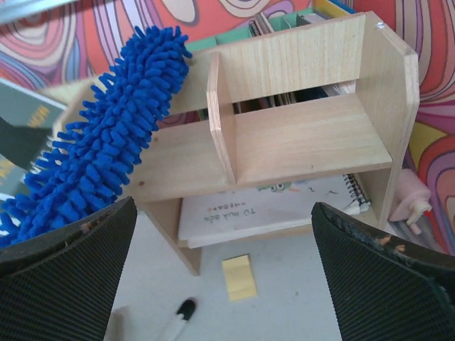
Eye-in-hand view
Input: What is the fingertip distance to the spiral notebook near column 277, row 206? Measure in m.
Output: 0.31m
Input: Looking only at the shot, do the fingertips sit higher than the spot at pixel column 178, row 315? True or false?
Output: True
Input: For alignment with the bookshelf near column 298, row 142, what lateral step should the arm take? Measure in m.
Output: Right 0.09m
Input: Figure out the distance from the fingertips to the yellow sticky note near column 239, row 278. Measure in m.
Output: 0.41m
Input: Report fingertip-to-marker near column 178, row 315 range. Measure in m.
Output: 0.42m
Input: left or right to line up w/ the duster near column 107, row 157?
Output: Left
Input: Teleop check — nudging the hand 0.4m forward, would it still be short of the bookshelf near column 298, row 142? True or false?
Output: False
